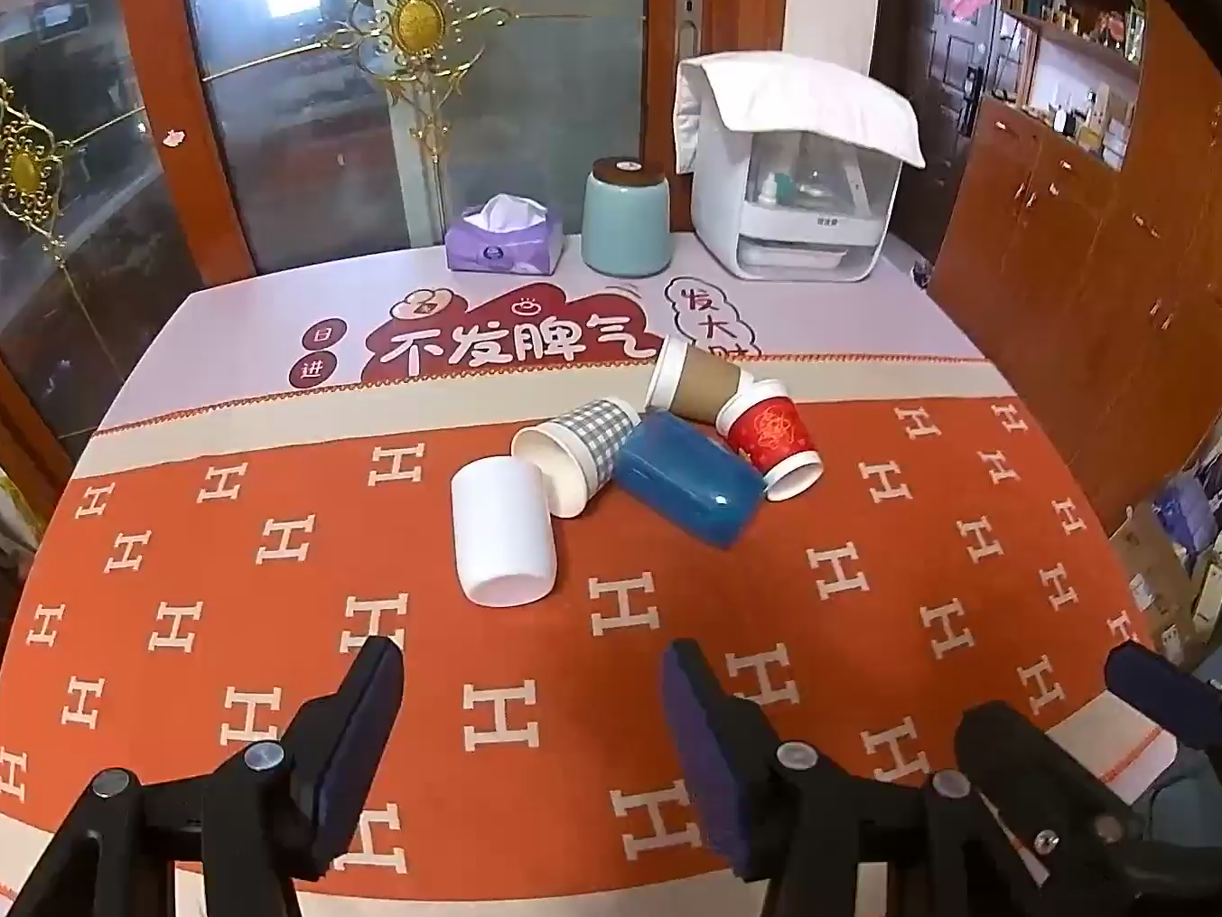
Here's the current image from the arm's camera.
By my estimate, the red cup located at (x=761, y=425) is 0.408 m from the camera.
The longest visible dimension of the blue cup located at (x=676, y=470) is 0.105 m.
Edge to edge, the blue cup located at (x=676, y=470) spans 0.066 m.
